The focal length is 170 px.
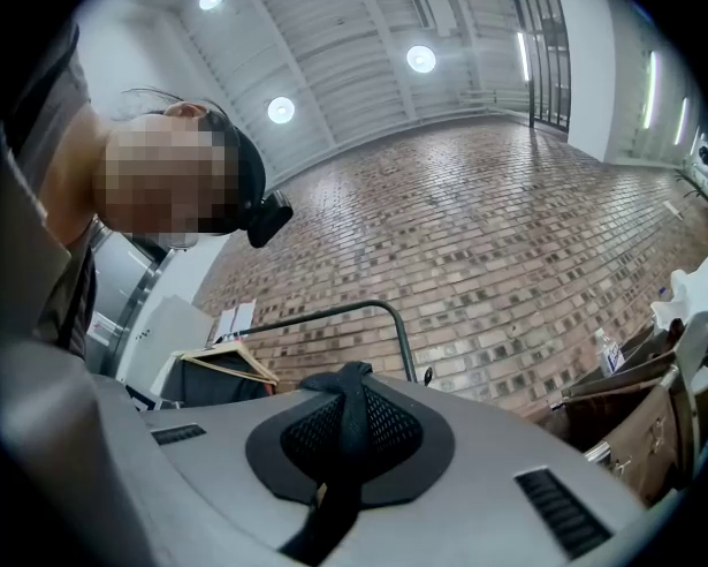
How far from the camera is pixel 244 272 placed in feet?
5.003

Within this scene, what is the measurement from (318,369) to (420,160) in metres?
2.163

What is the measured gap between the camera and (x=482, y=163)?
1.222 m

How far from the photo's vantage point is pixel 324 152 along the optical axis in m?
3.399

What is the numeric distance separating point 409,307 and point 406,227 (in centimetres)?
55.9

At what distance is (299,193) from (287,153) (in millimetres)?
2299

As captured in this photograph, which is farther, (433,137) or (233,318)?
(433,137)

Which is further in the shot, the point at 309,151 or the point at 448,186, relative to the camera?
the point at 309,151

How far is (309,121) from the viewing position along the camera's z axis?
303.6 centimetres

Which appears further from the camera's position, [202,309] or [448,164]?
[202,309]

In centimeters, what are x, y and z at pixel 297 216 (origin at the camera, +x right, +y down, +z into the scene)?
(-62.8, -74.6, 181.4)

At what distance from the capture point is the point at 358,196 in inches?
61.06

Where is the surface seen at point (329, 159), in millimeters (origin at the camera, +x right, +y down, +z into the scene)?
(-507, -2535, 3106)

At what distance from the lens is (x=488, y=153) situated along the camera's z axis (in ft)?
4.247

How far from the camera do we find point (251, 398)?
628 mm

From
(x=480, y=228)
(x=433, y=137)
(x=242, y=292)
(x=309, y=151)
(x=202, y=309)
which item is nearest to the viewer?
(x=480, y=228)

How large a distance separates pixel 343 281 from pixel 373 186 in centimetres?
115.3

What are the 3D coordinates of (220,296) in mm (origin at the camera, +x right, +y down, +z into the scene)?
(-1312, 133, 1475)

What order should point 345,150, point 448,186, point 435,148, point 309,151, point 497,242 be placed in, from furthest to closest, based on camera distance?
point 309,151
point 345,150
point 435,148
point 448,186
point 497,242

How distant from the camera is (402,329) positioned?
1.584ft

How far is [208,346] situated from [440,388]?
5.206ft

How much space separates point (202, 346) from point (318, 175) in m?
2.791

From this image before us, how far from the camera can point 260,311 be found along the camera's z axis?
1.107 metres
